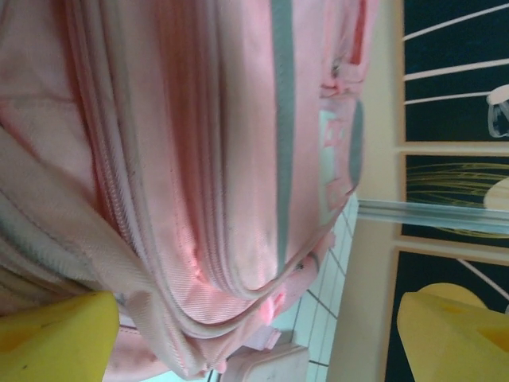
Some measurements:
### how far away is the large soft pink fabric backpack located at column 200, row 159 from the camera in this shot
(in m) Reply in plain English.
0.126 meters.

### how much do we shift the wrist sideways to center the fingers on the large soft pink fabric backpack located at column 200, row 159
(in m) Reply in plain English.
Looks like 0.023 meters left.

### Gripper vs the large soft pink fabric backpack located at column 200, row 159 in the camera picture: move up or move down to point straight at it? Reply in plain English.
That's a move up.

